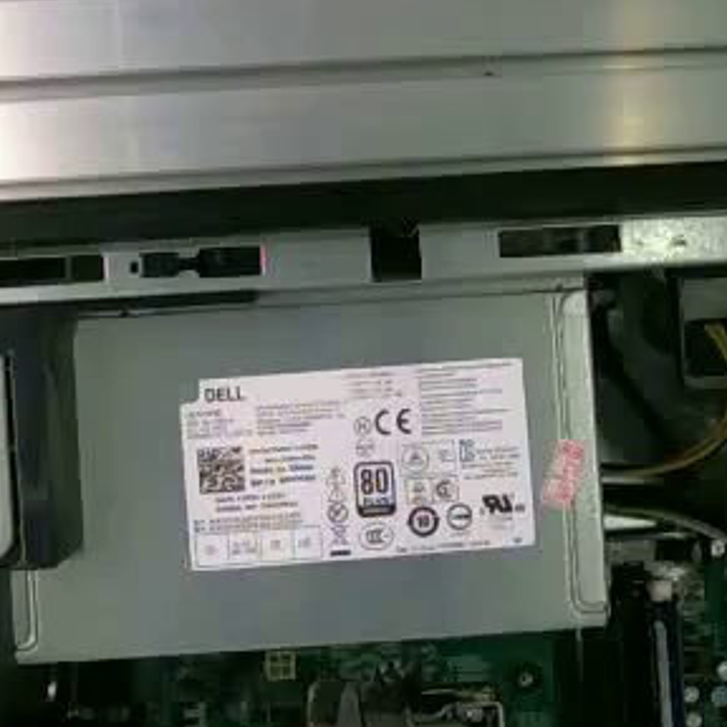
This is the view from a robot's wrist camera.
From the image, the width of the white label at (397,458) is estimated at 4 centimetres.
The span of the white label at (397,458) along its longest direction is 8 centimetres.
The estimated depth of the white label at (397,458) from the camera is 22 centimetres.
